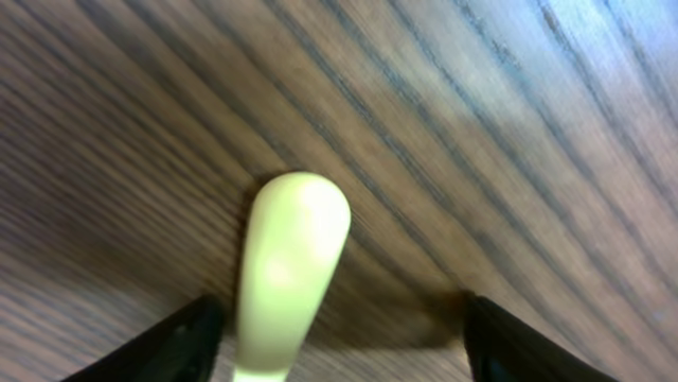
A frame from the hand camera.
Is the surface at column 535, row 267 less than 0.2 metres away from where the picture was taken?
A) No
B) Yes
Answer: B
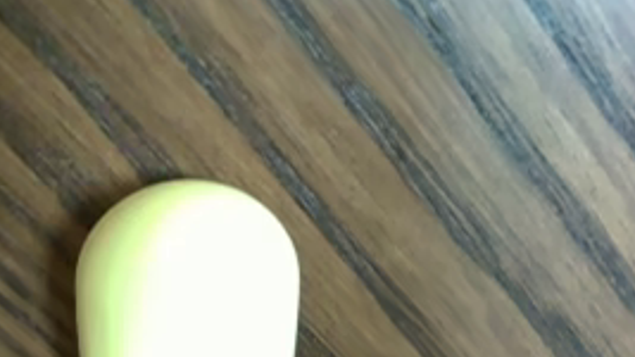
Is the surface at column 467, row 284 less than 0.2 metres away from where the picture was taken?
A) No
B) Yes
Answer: B
